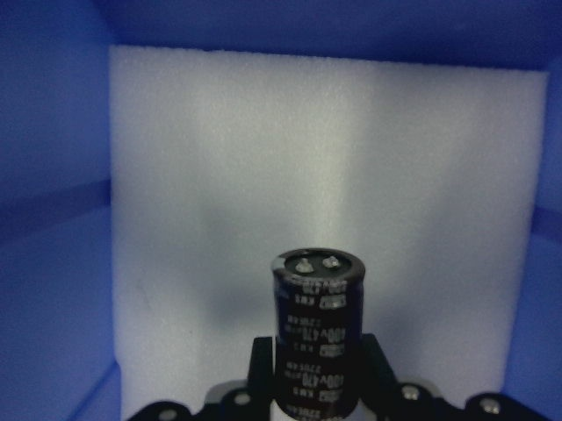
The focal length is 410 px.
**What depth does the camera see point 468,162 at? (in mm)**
182 mm

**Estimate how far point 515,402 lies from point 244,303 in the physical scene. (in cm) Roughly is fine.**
12 cm

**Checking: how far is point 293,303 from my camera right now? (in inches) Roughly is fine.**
5 in

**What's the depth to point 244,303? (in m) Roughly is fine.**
0.20 m

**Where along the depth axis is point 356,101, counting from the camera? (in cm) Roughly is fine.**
18 cm

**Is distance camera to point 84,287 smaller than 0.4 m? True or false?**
true

